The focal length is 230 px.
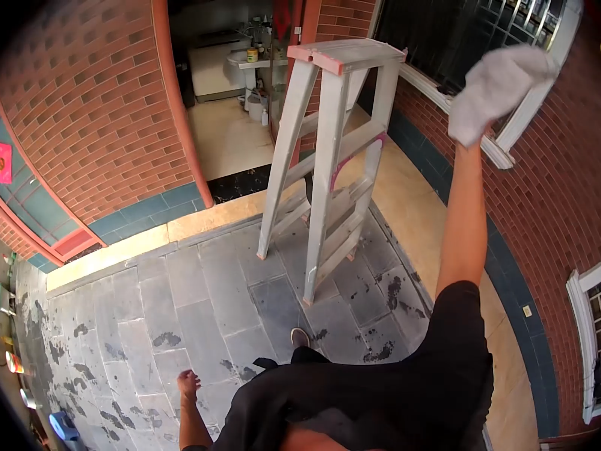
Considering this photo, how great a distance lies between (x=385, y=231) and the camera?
180.6cm

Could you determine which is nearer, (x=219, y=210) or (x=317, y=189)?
(x=317, y=189)

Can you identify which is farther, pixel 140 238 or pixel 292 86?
pixel 140 238

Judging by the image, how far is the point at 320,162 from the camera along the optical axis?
2.068ft

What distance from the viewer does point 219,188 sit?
186.7 cm

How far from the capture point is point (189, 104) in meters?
2.47

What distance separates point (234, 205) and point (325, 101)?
4.819ft

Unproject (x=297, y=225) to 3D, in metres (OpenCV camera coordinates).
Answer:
(-0.025, 0.001, 1.740)

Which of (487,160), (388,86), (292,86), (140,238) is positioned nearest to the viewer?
(292,86)

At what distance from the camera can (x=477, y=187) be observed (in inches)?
11.26

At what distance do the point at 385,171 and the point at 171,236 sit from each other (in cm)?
197.7

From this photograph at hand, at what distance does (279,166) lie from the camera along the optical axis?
0.80 meters

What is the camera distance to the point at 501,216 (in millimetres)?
1404

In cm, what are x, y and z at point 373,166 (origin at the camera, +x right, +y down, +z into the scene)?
(31.4, -25.6, 94.2)

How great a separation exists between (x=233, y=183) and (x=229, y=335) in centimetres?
122.1

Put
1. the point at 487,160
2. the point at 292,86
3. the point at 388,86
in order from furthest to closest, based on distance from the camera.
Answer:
the point at 487,160 > the point at 388,86 > the point at 292,86

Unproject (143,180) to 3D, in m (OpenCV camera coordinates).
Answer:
(-1.072, -0.297, 1.282)

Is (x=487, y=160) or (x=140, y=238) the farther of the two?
(x=140, y=238)

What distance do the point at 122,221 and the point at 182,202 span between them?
1.866 ft

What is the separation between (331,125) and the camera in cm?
52.8

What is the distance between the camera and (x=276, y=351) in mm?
1337

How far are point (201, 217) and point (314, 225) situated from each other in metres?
1.25

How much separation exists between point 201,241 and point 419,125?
7.573 ft
